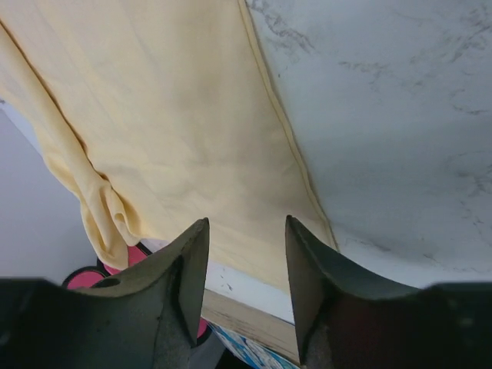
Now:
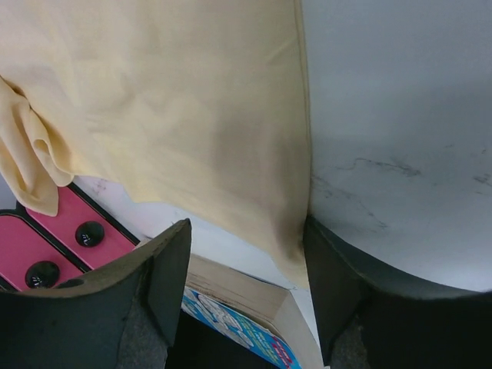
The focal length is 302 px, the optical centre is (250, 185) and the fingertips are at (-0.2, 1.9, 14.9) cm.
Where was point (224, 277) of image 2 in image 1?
[266, 323]
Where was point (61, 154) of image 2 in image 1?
[133, 222]
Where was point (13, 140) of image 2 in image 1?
[98, 213]
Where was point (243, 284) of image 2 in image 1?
[282, 329]
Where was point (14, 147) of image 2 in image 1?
[99, 218]
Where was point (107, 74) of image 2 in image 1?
[173, 174]
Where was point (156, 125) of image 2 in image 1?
[208, 208]
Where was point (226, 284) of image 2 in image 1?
[268, 329]
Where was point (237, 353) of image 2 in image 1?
out of view
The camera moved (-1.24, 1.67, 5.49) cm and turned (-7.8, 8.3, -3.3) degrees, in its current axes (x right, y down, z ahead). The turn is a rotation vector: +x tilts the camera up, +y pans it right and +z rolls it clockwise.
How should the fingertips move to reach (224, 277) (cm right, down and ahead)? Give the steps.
In image 1: (266, 323)
Lens distortion: small
With the camera's turn undone = (266, 323) rotated by (7.8, -8.3, 3.3) degrees = (216, 276)
Disparity in x = 216 - 224 = -8 px, too small to triangulate
Estimated depth: about 25.1 cm
Right of the camera = (x - centre x) * depth / focal length = (224 - 250) * 25.1 / 302 = -2.2 cm
Down from the camera = (y - centre y) * depth / focal length = (277 - 185) * 25.1 / 302 = 7.6 cm
Offset = (right, down, depth) - fingertips = (-2.2, 7.6, 25.1) - (-0.2, 1.9, 14.9) = (-2.0, 5.7, 10.2) cm
Between the fingers? no
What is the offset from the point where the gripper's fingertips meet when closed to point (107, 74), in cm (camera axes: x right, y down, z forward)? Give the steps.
In image 1: (173, 174)
Lens distortion: small
With the camera's turn undone = (173, 174) rotated by (7.8, -8.3, 3.3) degrees = (125, 125)
Disparity in y = 125 - 74 = 51 px
Pixels from centre = 125 - 185 = -60 px
Depth = (focal length * move down - pixels from centre * move ahead) / disparity = (302 * 1.67 - (-60) * 5.49) / 51 = (504.34 - (-329.4)) / 51 = 833.74 / 51 = 16.3 cm
Right of the camera = (x - centre x) * depth / focal length = (107 - 250) * 16.3 / 302 = -7.7 cm
Down from the camera = (y - centre y) * depth / focal length = (74 - 185) * 16.3 / 302 = -6.0 cm
Offset = (right, down, depth) - fingertips = (-7.7, -6.0, 16.3) - (-0.2, 1.9, 14.9) = (-7.5, -7.9, 1.4) cm
Between the fingers? no
